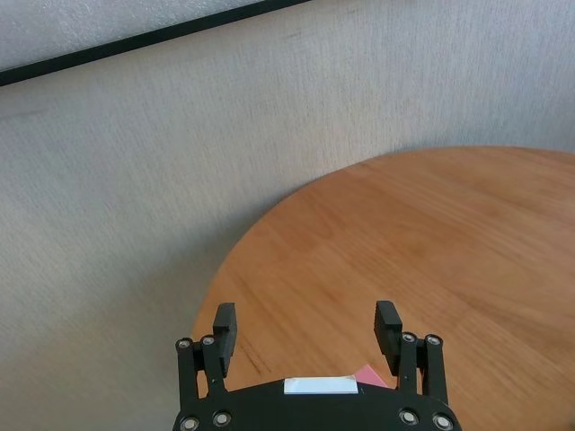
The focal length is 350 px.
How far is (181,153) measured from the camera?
0.447 m

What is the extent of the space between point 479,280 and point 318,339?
0.564ft

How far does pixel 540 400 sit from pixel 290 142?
38.0 centimetres

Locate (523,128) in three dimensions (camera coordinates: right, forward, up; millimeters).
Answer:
(433, 630, 163)

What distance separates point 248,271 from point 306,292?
79mm

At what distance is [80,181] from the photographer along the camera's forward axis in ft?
1.396

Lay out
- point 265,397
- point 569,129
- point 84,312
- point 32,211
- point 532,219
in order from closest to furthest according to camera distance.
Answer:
point 265,397 < point 532,219 < point 32,211 < point 84,312 < point 569,129

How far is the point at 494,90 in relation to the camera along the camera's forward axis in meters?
0.558

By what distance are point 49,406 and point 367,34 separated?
2.623ft

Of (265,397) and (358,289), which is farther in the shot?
(358,289)

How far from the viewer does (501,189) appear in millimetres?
442

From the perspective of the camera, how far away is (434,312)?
33.3 centimetres

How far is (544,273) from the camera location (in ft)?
1.118

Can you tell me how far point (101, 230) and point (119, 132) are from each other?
0.143m

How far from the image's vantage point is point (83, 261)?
488mm

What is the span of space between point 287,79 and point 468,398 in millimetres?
382

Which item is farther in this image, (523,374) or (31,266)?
(31,266)

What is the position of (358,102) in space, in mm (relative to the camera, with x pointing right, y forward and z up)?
(106, 491, 163)

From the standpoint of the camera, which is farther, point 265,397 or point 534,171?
point 534,171

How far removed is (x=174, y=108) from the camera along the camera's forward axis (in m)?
0.413

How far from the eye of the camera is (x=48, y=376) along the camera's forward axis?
1.931 ft

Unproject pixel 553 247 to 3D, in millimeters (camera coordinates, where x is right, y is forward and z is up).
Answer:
(280, 361, -29)

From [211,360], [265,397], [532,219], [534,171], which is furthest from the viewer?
[534,171]
